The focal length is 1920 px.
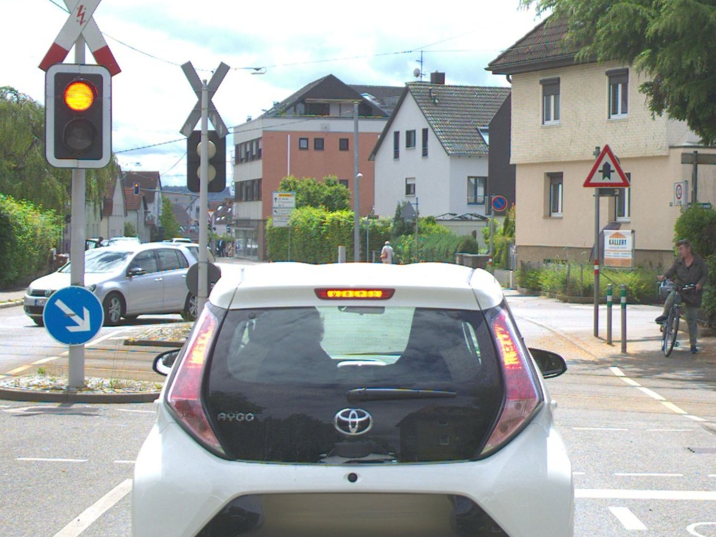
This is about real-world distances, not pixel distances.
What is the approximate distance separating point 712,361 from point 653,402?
5876mm

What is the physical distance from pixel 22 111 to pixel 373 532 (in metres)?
68.9

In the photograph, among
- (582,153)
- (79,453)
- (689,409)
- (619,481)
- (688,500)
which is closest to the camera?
(688,500)

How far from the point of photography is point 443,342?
272 inches

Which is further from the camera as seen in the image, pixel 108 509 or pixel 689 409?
pixel 689 409

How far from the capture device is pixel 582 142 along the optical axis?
187 feet

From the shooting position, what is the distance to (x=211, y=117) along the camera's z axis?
3172 cm

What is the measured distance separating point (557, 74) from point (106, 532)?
49.1m

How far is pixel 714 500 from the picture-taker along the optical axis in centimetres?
1219

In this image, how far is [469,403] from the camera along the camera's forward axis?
6809 millimetres

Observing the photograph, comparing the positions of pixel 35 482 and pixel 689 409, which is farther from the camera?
pixel 689 409

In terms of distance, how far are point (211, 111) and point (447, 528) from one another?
2533cm

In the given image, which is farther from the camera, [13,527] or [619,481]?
[619,481]

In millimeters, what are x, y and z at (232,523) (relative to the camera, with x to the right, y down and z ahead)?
(-441, 899, 6813)

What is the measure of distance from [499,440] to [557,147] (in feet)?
170

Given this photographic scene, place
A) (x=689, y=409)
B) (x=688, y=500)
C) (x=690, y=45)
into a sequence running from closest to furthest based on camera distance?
1. (x=688, y=500)
2. (x=689, y=409)
3. (x=690, y=45)

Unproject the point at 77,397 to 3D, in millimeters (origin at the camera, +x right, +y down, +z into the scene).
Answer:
(-2699, 1229, 18577)

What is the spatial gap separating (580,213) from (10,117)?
2648cm

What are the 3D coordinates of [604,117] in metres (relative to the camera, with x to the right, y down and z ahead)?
(7.17, -4.38, 55.74)

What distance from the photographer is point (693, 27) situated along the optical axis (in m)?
27.0

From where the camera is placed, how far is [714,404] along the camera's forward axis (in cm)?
2124

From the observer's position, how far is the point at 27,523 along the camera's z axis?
34.7 ft

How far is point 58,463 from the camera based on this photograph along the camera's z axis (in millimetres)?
13669
